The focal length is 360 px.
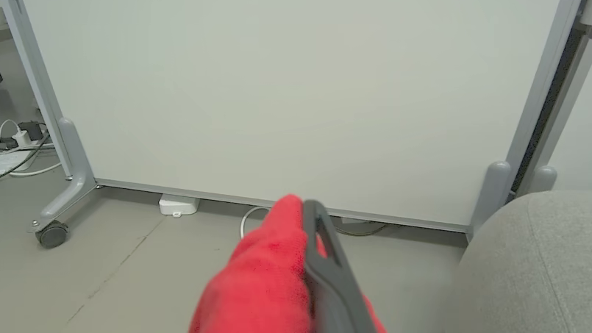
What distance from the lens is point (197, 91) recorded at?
0.726 meters

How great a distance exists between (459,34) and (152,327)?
719 millimetres

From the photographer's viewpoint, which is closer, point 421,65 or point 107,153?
point 421,65

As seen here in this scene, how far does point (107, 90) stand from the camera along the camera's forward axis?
775 millimetres

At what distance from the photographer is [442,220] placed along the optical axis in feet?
2.454

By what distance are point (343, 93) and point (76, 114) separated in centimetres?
60.9

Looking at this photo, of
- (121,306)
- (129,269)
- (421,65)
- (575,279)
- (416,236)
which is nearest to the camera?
(575,279)

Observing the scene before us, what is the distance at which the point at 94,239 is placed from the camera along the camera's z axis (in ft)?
2.726

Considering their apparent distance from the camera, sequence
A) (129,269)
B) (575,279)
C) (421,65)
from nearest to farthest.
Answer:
1. (575,279)
2. (421,65)
3. (129,269)

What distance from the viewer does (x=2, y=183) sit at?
1049 millimetres

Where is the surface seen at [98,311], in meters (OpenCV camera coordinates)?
(-0.376, 0.274, 0.659)

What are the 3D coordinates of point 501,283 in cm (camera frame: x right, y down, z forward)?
(20.5, 11.6, 34.2)

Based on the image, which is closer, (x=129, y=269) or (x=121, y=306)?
(x=121, y=306)

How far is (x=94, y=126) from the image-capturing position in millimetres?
833

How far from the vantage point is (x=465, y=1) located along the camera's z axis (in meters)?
0.546

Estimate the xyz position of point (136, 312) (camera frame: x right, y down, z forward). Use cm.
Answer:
(-30.1, 27.5, 65.5)

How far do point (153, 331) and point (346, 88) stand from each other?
1.823 ft

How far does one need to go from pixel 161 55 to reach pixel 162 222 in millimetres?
401

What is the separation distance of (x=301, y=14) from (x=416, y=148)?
31.7cm

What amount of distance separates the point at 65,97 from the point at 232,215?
45.9cm

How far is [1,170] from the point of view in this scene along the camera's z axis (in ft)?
3.592

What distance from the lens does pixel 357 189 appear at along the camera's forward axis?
0.757 meters

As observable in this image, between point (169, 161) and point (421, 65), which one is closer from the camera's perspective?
point (421, 65)
